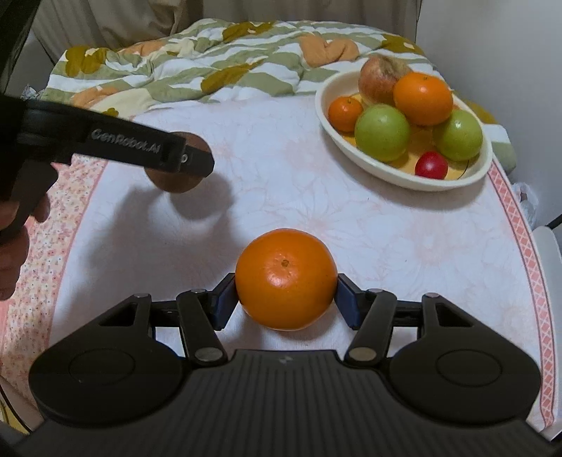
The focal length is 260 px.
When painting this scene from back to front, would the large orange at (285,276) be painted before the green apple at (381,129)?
no
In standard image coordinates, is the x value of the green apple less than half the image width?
no
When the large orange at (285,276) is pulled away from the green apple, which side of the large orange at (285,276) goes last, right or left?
right
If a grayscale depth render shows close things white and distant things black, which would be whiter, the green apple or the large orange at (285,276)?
the large orange
